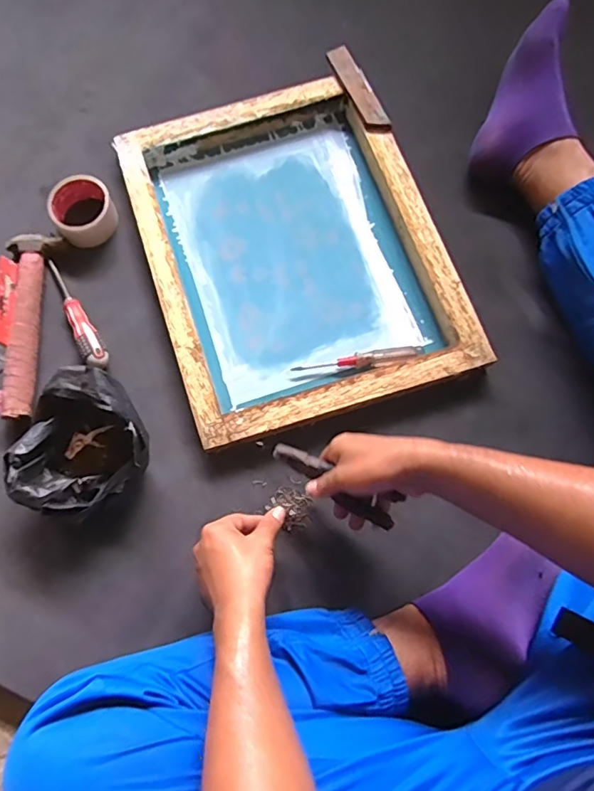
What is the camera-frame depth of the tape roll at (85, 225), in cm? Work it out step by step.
Opposite edges: (82, 174), (82, 248)
True size parallel to the image plane ≈ 10.6 cm
Size in pixels = 248 − 174 = 74 px
Focal length ≈ 520 px
Distance from the camera = focal length × true size ÷ size in pixels = 520 × 10.6 ÷ 74 = 74.5 cm
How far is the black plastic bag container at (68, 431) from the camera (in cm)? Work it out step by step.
Opposite edges: (79, 366), (79, 516)
True size parallel to the image plane ≈ 18.1 cm
Size in pixels = 516 − 366 = 150 px
Distance from the camera = focal length × true size ÷ size in pixels = 520 × 18.1 ÷ 150 = 62.7 cm
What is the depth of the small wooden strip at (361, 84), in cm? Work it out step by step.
Opposite edges: (334, 48), (382, 129)
True size parallel to the image plane ≈ 13.7 cm
Size in pixels = √((382 − 334)² + (129 − 48)²) = 94 px
Distance from the camera = focal length × true size ÷ size in pixels = 520 × 13.7 ÷ 94 = 75.8 cm
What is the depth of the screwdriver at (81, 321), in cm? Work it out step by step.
Opposite edges: (48, 259), (100, 368)
True size parallel to the image plane ≈ 16.5 cm
Size in pixels = √((100 − 48)² + (368 − 259)²) = 121 px
Distance from the camera = focal length × true size ÷ size in pixels = 520 × 16.5 ÷ 121 = 70.9 cm
